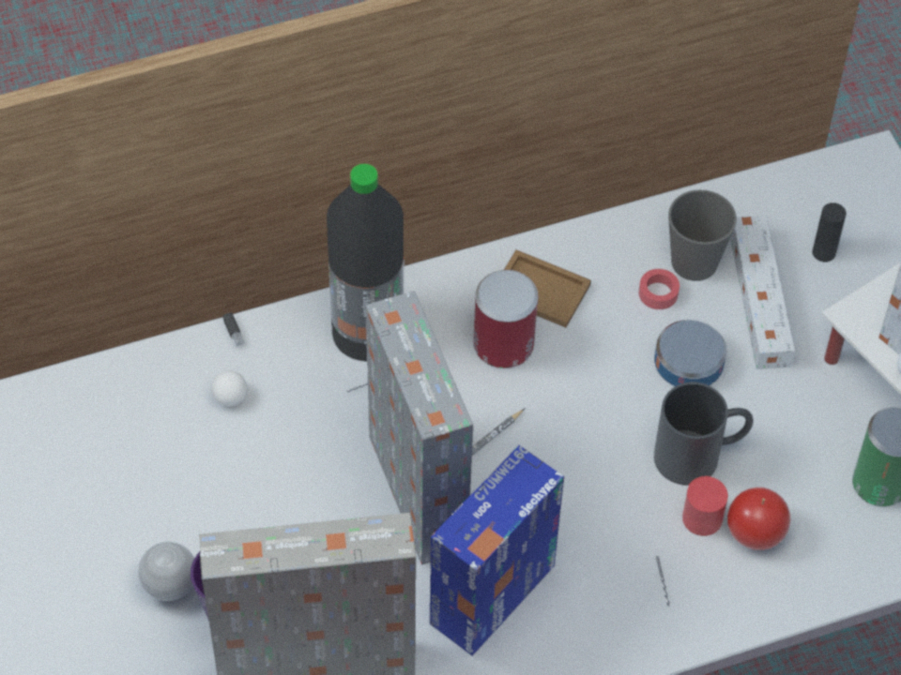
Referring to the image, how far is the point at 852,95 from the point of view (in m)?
4.175

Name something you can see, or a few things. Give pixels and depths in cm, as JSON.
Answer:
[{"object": "box", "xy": [495, 549], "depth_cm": 246.1}, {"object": "ball", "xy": [166, 571], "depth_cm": 259.9}]

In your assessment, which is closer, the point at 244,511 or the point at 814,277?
the point at 244,511

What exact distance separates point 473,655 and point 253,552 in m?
0.369

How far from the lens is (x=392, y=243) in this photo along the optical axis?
265.7 cm

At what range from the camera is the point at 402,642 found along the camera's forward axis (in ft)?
8.240

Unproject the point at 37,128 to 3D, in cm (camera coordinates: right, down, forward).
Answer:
(-47.6, -24.0, 269.7)

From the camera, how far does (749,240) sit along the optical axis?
289.9 centimetres

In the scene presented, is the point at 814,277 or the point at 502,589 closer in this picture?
the point at 502,589

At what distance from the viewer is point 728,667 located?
3.539 meters

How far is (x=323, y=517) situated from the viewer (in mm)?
2713

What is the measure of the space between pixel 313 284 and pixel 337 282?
0.420 m

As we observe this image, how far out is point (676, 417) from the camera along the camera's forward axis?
2.753 m

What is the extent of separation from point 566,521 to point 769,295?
39.2cm

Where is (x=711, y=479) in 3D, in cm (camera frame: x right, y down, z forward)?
(29.9, 16.3, 268.3)

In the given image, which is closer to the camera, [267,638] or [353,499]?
[267,638]

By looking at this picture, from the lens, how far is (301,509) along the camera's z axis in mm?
2718

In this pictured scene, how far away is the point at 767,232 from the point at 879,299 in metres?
0.187
